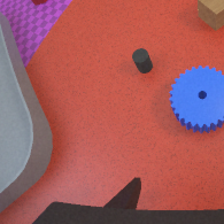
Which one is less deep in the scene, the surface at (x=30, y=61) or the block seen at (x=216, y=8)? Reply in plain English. The surface at (x=30, y=61) and the block seen at (x=216, y=8) differ in depth, and the closer of them is the block seen at (x=216, y=8).
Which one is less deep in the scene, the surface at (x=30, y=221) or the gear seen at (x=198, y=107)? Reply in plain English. The surface at (x=30, y=221) and the gear seen at (x=198, y=107) differ in depth, and the closer of them is the gear seen at (x=198, y=107).
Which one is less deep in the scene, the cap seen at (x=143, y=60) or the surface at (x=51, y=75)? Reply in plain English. The cap seen at (x=143, y=60) and the surface at (x=51, y=75) differ in depth, and the closer of them is the cap seen at (x=143, y=60).
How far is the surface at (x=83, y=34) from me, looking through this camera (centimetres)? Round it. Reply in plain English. The camera is separated from the surface at (x=83, y=34) by 28 centimetres.
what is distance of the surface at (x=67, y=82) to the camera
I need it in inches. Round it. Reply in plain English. Measured from the camera, the surface at (x=67, y=82) is 10 inches away.
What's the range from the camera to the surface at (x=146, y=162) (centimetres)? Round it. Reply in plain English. The distance from the camera to the surface at (x=146, y=162) is 20 centimetres.
